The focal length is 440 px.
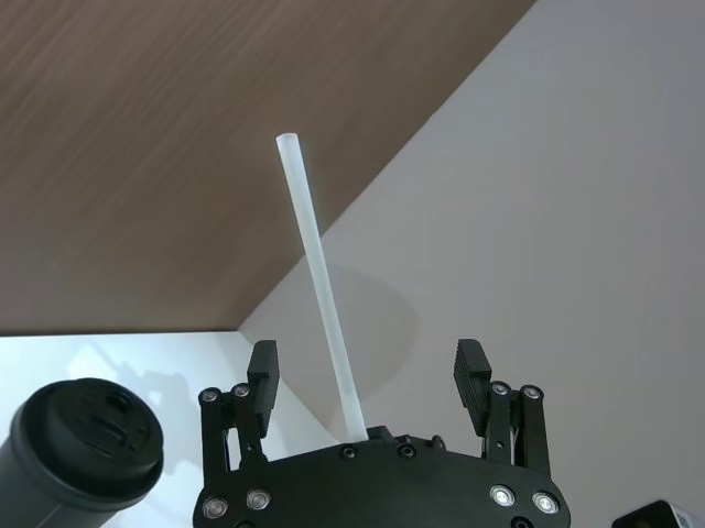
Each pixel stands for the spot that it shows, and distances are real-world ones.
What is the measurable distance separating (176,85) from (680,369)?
0.724 m

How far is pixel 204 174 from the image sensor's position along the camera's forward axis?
44.1cm

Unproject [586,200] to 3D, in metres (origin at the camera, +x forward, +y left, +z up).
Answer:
(0.663, -0.362, 0.101)

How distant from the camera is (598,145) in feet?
2.177

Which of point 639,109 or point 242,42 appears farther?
point 639,109

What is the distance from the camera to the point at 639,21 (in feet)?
2.158

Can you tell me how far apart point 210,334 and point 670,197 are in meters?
0.742

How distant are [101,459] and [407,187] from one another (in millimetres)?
615

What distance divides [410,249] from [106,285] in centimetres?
46.3

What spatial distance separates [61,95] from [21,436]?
8.25 inches

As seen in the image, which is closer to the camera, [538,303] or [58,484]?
[58,484]

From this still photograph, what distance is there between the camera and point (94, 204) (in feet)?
1.195

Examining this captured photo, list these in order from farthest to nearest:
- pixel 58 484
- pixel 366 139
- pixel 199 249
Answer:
pixel 366 139
pixel 199 249
pixel 58 484

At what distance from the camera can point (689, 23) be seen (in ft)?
2.093

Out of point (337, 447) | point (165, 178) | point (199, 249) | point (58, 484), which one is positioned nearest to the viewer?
point (337, 447)

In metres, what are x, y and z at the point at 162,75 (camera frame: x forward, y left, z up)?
(0.324, 0.142, 0.144)

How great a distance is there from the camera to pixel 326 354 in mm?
782

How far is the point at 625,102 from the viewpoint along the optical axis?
656 mm

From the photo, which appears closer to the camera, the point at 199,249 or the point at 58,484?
the point at 58,484

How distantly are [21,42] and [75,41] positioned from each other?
2.9 cm

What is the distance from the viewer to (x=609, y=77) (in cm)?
66.5

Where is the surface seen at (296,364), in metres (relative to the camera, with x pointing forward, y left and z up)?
(0.794, 0.100, -0.180)

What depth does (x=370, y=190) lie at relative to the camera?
0.767 metres
